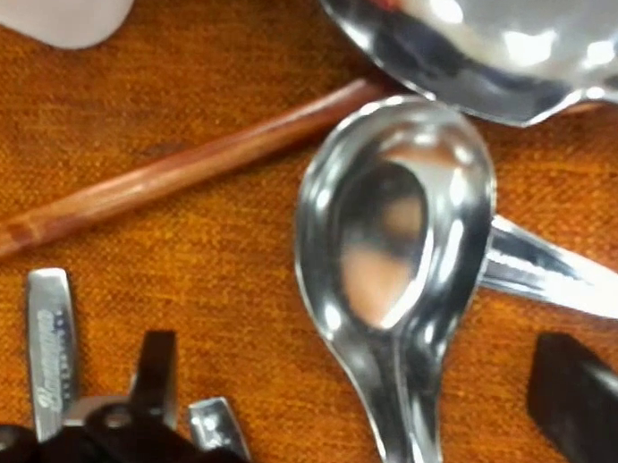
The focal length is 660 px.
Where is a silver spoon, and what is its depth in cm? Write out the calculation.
Pixel: (398, 188)
Edge pixels: (298, 278), (467, 307)
Size in the image = √((467 − 298)² + (307 − 278)²) = 171 px
True size ≈ 3.6 cm
Depth = focal length × true size ÷ size in the image = 660 × 3.6 ÷ 171 = 13.9 cm
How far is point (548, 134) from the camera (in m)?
0.136
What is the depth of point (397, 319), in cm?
13.6
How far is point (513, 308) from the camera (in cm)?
14.5
